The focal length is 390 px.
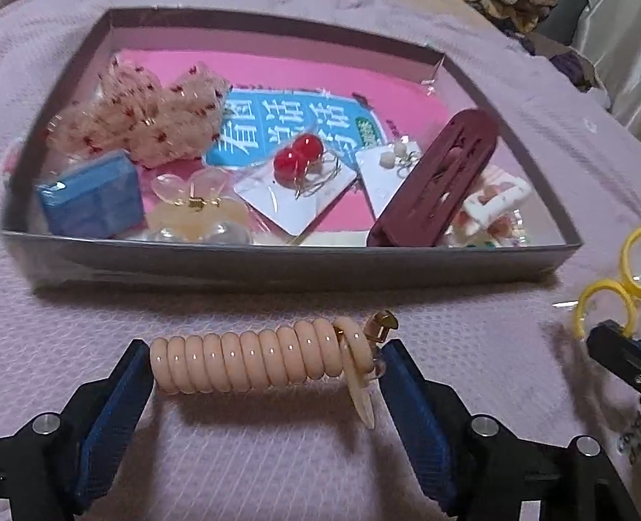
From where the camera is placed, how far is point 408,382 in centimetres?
9.5

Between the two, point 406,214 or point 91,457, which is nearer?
point 91,457

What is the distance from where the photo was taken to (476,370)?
17.1cm

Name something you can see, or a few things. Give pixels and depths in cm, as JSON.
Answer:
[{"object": "peach coil", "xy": [258, 363], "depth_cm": 10.4}]

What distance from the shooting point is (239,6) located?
1.094ft

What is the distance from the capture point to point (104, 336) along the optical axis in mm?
131

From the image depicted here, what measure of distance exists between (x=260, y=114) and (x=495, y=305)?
0.179 m

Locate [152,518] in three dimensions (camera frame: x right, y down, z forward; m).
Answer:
(-0.052, 0.087, 0.100)

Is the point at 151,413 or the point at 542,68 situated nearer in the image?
the point at 151,413

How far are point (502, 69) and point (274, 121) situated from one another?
0.410 m

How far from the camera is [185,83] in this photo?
186 millimetres

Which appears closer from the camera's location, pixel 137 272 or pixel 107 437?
pixel 107 437

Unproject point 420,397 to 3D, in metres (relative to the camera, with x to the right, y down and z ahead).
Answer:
(0.025, 0.033, 0.089)

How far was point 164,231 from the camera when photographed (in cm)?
14.4

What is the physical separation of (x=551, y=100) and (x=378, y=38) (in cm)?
32.6

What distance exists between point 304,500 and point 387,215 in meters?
0.126

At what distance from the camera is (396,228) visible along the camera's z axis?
17.3 centimetres

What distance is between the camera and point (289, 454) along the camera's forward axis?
12.8 cm
